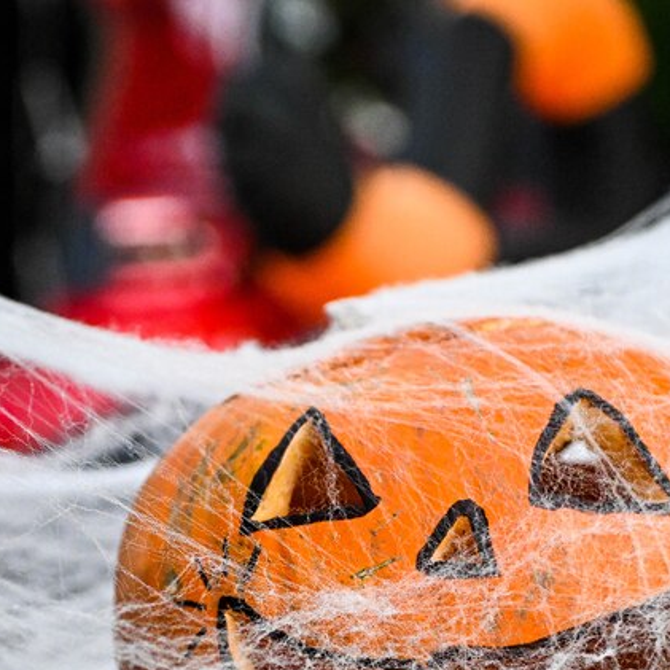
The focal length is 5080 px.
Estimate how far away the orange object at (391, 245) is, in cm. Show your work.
Endpoints: (255, 283), (481, 209)
Real size ≈ 20.1 cm
Apparent size = sqrt((481 - 255)^2 + (283 - 209)^2) = 238 px
Distance from the camera = focal length * real size / apparent size = 5080 * 20.1 / 238 = 429.0 cm
